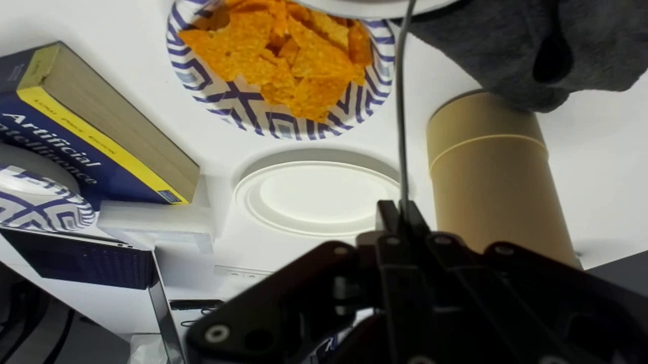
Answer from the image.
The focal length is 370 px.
What's the z-distance of the point at (331, 186) from the camera (cm)?
approx. 45.3 centimetres
Which of the point at (120, 146) or the point at (471, 161) is the shorter distance from the camera?
the point at (471, 161)
I'm checking: the point at (310, 25) further than 50 centimetres from the camera? (yes/no)
no
How far away does the point at (208, 90) sit from the point where this was shot (cm)?
approx. 27.4 centimetres
Which one is deeper in the image, the point at (217, 301) or the point at (314, 67)?
the point at (217, 301)
Say how far the point at (120, 146) is from the point at (331, 186). Use cm.
approx. 22.9 centimetres
Determine the distance from the point at (314, 67) to the point at (217, 301). Use cm.
approx. 99.7 centimetres
